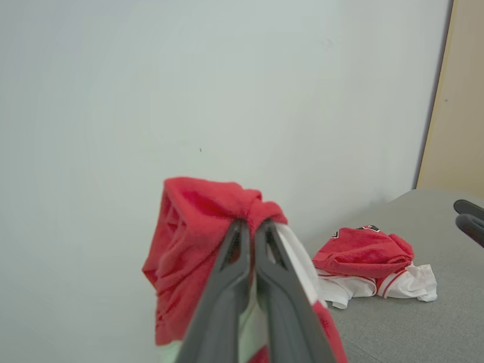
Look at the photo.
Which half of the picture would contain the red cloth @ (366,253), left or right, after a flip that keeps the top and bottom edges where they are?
Left.
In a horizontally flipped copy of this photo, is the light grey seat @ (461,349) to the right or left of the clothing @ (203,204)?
Left.
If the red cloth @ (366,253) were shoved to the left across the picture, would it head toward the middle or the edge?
The middle.
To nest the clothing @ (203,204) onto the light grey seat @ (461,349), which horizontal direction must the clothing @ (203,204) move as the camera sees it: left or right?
Right.
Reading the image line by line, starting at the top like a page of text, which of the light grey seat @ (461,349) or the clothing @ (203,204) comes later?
The light grey seat.
